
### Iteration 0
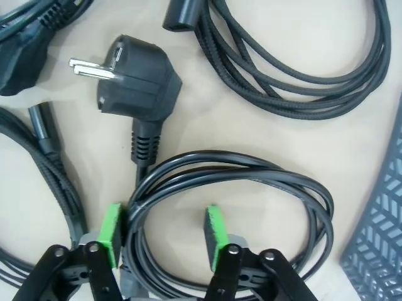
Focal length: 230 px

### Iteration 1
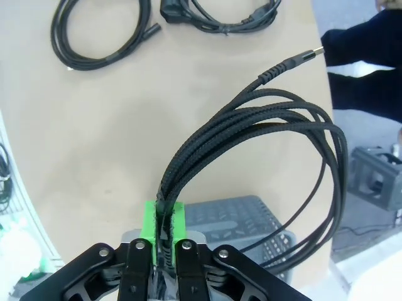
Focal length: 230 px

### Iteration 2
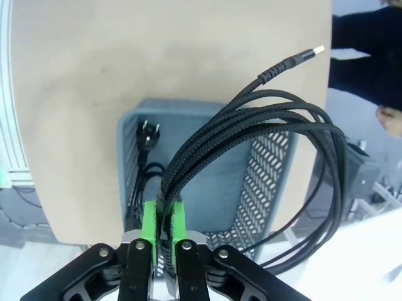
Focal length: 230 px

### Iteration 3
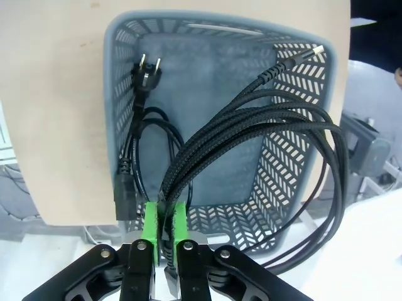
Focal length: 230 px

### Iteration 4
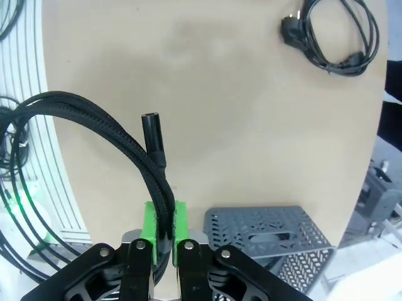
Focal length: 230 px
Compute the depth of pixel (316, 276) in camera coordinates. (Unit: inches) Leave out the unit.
14

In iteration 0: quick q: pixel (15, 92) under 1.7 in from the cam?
No.

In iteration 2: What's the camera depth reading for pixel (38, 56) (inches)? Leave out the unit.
11

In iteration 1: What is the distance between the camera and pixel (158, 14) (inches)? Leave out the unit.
12

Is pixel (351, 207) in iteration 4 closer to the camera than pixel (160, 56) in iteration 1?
No.

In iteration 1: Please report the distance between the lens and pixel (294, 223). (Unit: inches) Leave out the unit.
16

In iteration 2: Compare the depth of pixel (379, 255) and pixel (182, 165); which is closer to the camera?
pixel (182, 165)

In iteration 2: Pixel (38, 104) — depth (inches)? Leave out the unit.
13

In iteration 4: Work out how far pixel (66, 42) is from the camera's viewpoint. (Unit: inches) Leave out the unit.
11

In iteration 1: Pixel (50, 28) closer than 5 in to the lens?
No.

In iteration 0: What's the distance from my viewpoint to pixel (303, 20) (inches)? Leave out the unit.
5

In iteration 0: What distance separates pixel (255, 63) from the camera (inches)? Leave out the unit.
5

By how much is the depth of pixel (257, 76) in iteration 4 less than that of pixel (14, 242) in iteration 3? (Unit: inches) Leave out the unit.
40

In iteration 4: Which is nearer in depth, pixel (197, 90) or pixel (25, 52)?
pixel (197, 90)

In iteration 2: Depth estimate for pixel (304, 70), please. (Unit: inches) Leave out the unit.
15

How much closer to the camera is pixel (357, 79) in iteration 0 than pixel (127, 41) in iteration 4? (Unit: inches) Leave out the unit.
6

